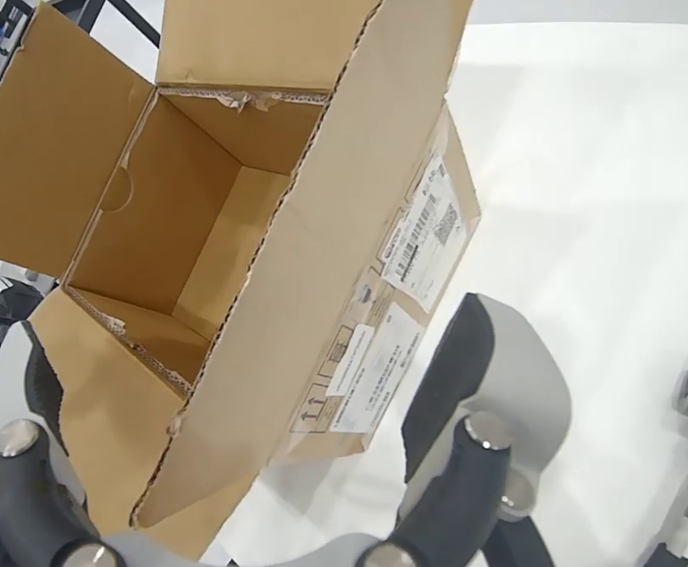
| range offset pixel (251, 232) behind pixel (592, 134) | 0.12 m |
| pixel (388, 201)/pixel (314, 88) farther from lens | pixel (314, 88) |
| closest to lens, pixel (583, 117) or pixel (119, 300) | pixel (583, 117) |
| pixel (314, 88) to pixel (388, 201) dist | 0.11 m |
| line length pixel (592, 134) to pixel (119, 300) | 0.48 m |
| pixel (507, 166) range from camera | 0.38 m |
